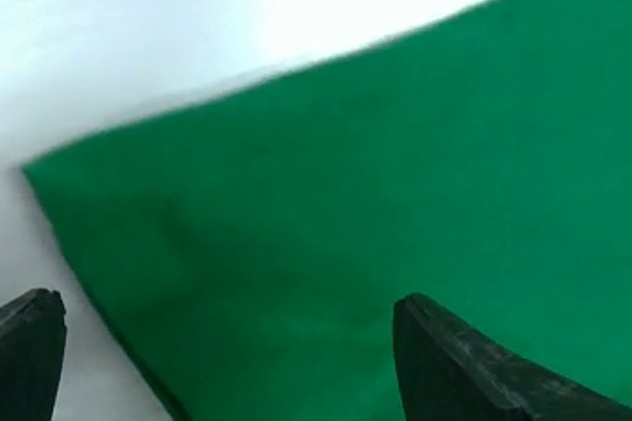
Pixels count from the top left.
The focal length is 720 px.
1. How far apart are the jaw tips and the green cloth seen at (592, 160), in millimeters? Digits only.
121
